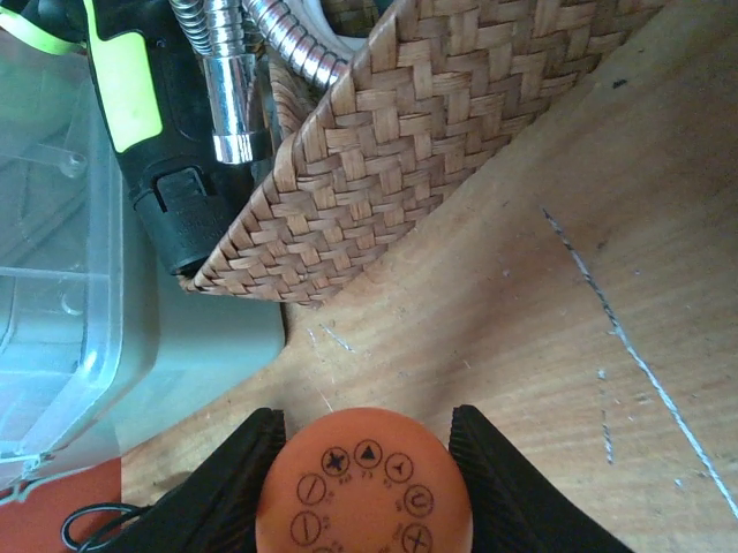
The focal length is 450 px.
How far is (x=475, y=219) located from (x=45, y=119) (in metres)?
0.229

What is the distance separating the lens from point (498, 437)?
0.248 feet

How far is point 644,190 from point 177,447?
0.408 m

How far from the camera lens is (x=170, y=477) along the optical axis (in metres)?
0.406

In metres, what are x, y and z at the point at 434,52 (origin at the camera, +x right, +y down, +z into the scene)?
(0.021, -0.068, 0.137)

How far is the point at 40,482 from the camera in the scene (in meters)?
0.494

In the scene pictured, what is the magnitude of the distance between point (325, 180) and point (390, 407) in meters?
0.119

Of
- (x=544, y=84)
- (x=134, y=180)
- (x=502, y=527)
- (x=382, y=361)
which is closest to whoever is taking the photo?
(x=502, y=527)

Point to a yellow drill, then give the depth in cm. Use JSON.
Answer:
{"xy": [127, 104], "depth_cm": 19.4}

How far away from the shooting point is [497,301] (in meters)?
0.189

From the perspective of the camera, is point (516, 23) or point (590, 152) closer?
point (516, 23)

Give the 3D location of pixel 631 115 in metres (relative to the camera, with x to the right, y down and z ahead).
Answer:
(0.095, -0.057, 0.159)

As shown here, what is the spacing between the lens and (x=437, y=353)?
8.19 inches

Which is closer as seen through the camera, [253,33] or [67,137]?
[253,33]

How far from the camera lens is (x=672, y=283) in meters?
0.143

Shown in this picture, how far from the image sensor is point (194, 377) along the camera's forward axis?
265mm

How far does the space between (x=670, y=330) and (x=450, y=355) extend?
0.087m

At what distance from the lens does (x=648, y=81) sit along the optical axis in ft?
0.511

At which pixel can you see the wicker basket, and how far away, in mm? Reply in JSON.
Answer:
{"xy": [404, 138], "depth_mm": 164}
